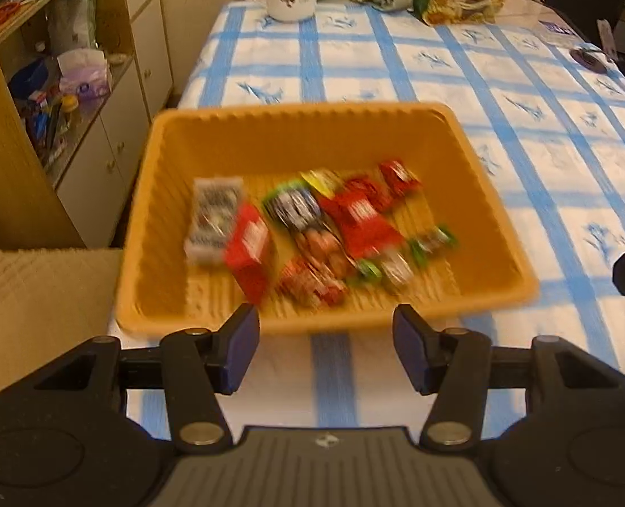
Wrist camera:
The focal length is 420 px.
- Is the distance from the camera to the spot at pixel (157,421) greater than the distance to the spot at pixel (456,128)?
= No.
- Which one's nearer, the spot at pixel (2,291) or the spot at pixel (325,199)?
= spot at pixel (325,199)
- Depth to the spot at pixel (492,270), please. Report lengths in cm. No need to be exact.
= 29
